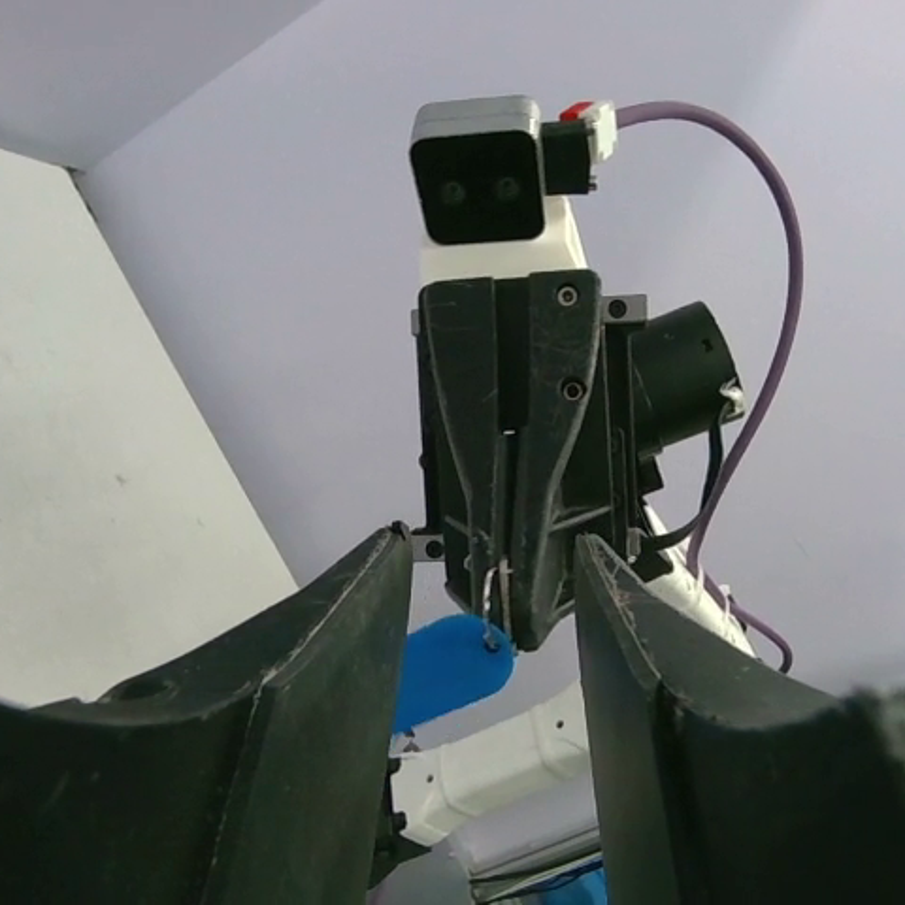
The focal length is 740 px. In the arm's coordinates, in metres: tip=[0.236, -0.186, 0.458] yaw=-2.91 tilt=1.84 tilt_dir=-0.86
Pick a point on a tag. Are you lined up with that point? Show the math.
Tag: pixel (442, 675)
Spot straight below the gripper: left of the picture
Offset right in the picture ≈ 0.022 m
Offset up in the picture ≈ 0.000 m
Picture right, in the arm's axes = (cos(yaw), sin(yaw)) = (cos(-2.91), sin(-2.91)) = (-0.973, -0.230)
Picture up, in the arm's axes = (-sin(yaw), cos(yaw)) = (0.230, -0.973)
Move = offset right × picture right + offset up × picture up = 0.022 × (-0.973, -0.230) + 0.000 × (0.230, -0.973) = (-0.021, -0.005) m
New position = tip + move = (0.236, -0.186) + (-0.021, -0.005) = (0.215, -0.191) m
Length of the move = √((-0.021)² + (-0.005)²) = 0.022 m
Lined up (within 0.02 m)? 0.022 ≥ 0.02, so no
